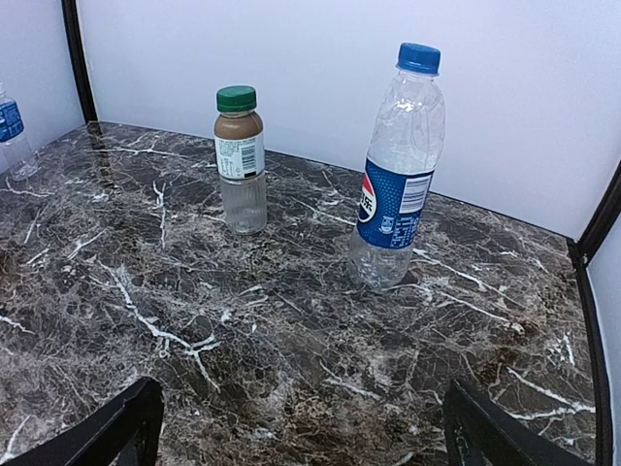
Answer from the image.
Tell me the distance from the viewpoint to the surface at (x=280, y=215). approximately 43.2 centimeters
Guess how far the surface at (x=310, y=196) is from the lens. approximately 46.6 centimeters
How far from the camera would you say the surface at (x=239, y=453) is? approximately 20.8 centimeters
Report the depth value at the surface at (x=108, y=312). approximately 30.0 centimeters
At what distance from the camera does the surface at (x=87, y=132) appear? approximately 68.4 centimeters
Depth order question: does the surface at (x=408, y=223) come after the surface at (x=493, y=288) going away from the camera? no
